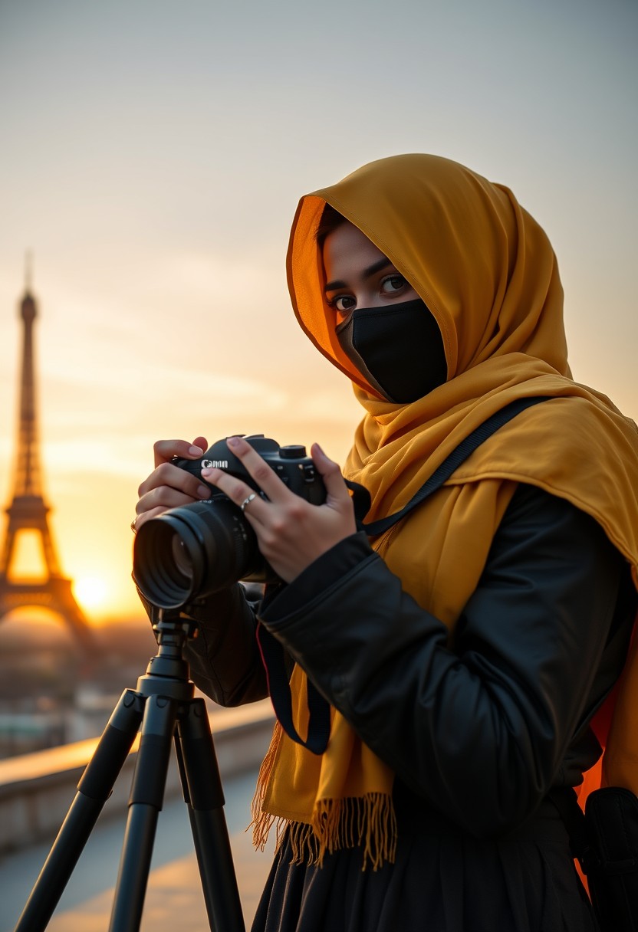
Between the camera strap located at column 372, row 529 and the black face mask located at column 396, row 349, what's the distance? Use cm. 21.6 cm
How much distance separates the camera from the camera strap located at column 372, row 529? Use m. 1.232 m
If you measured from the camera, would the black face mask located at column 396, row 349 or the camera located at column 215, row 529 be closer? the camera
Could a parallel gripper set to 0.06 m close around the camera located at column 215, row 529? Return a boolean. false
